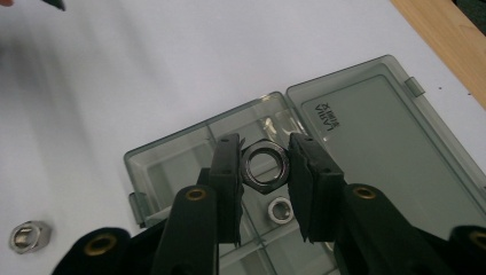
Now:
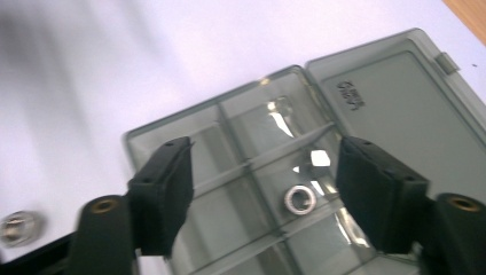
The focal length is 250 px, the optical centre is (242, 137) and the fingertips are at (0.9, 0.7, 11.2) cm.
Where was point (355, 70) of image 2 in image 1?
[332, 93]
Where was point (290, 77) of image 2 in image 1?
[272, 101]
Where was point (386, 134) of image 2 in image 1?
[359, 151]
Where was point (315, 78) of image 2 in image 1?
[294, 102]
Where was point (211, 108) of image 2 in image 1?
[203, 128]
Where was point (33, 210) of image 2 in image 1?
[41, 220]
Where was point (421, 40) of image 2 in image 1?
[392, 65]
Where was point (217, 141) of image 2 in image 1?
[207, 156]
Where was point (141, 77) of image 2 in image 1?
[140, 98]
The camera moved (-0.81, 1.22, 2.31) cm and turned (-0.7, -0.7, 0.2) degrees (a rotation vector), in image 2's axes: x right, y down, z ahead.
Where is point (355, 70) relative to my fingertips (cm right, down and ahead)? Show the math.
Same point in image 1: (332, 93)
Lens distortion: small
With the camera's turn undone = (332, 93) rotated by (0.7, 0.7, -0.2) degrees = (336, 89)
Shift in x = 336 - 355 = -19 px
Pixels from centre = 336 - 242 = 94 px
Depth = (focal length · move right - pixels from centre · move ahead) / shift = (250 · (-0.81) - 94 · 2.31) / (-19) = (-202.5 - 217.14) / (-19) = -419.64 / (-19) = 22.1 cm
Right of the camera = (x - centre x) · depth / focal length = (355 - 242) · 22.1 / 250 = 10.0 cm
Down from the camera = (y - centre y) · depth / focal length = (70 - 137) · 22.1 / 250 = -5.9 cm
Offset = (right, down, depth) - fingertips = (10.0, -5.9, 22.1) - (0.9, 0.7, 11.2) = (9.1, -6.6, 10.9) cm
Between the fingers? no
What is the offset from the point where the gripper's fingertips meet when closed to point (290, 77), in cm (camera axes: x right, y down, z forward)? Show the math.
Same point in image 1: (272, 101)
Lens distortion: small
With the camera's turn undone = (272, 101) rotated by (0.7, 0.7, -0.2) degrees = (275, 98)
Shift in y = 98 - 77 = 21 px
Pixels from centre = 98 - 137 = -39 px
Depth = (focal length · move down - pixels from centre · move ahead) / shift = (250 · 1.22 - (-39) · 2.31) / 21 = (305 - (-90.09)) / 21 = 395.09 / 21 = 18.8 cm
Right of the camera = (x - centre x) · depth / focal length = (290 - 242) · 18.8 / 250 = 3.6 cm
Down from the camera = (y - centre y) · depth / focal length = (77 - 137) · 18.8 / 250 = -4.5 cm
Offset = (right, down, depth) - fingertips = (3.6, -4.5, 18.8) - (0.9, 0.7, 11.2) = (2.7, -5.2, 7.6) cm
Between the fingers? no
